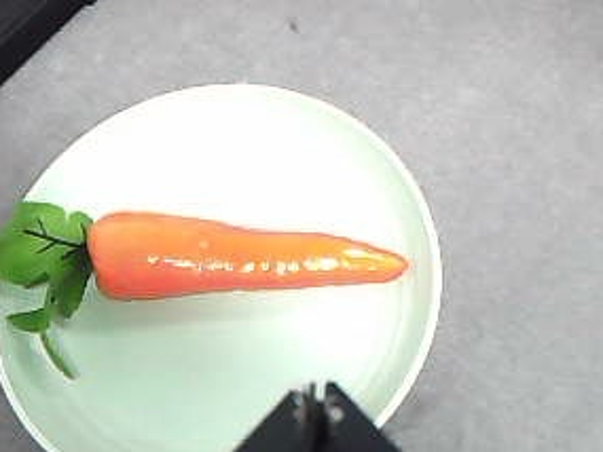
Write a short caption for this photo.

A shiny toy-like carrot with green leaves lies on a pale round plate.

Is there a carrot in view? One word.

Yes

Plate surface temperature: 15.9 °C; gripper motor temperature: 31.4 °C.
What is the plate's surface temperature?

The plate's surface temperature is 15.9 °C.

How far into the scene is pixel column 496, row 53, counting from the camera? Report lengths in cm. Answer in JSON.

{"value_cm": 49.2}

Give the depth of pixel column 513, row 383 relative to the camera. Report lengths in cm. Answer in JSON.

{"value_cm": 41.7}

closest to cam between pixel column 282, row 440 and pixel column 68, row 374? Answer in JSON.

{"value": "pixel column 282, row 440"}

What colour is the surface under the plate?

Mottled grey

I want to know how far the plate at column 216, row 368 is from the camera. Report lengths in cm. Answer in JSON.

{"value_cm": 43.3}

